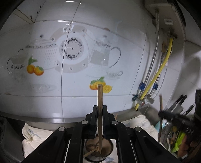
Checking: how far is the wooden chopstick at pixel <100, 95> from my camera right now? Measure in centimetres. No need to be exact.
About 11 cm
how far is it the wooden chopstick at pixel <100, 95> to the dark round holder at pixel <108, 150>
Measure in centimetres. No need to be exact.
About 24 cm
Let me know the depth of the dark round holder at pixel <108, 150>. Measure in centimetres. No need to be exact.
About 21 cm
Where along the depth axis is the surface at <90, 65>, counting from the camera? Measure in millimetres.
About 243 mm
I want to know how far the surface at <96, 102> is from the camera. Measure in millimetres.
About 324 mm
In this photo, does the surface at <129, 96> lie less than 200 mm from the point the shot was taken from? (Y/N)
N
